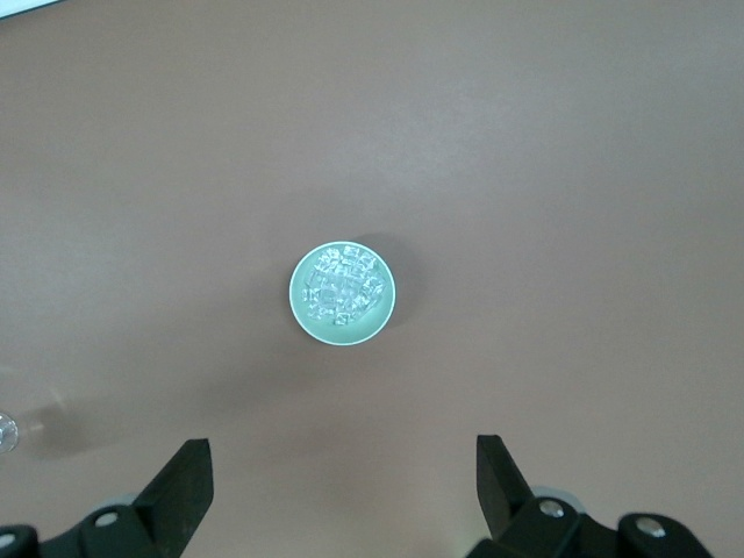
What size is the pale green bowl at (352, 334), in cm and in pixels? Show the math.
Actual span ~ 13.5 cm
Opposite edges: (290, 293), (394, 293)
Span in pixels = 394 - 290 = 104 px
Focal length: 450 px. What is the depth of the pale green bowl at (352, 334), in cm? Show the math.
Distance = focal length * actual span / span in pixels = 450 * 13.5 / 104 = 58.4 cm
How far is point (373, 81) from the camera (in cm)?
58.1
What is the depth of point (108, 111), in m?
0.58
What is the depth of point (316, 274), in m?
0.60
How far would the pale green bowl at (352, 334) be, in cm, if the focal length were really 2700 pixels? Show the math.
Distance = focal length * actual span / span in pixels = 2700 * 13.5 / 104 = 350.5 cm
